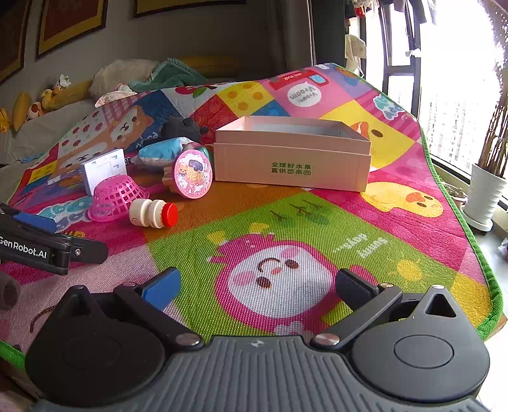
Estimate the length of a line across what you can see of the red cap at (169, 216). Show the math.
True size ~ 2.1 cm
Endpoints: (169, 202), (169, 226)
Size in the image = 226 - 202 = 24 px
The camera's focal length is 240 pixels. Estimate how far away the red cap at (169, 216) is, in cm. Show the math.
Distance = focal length * true size / size in the image = 240 * 2.1 / 24 = 21.0 cm
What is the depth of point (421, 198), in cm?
27.8
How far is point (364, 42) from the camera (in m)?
1.15
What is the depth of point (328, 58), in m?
0.92
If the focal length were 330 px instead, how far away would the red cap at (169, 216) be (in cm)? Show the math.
Distance = focal length * true size / size in the image = 330 * 2.1 / 24 = 28.9 cm
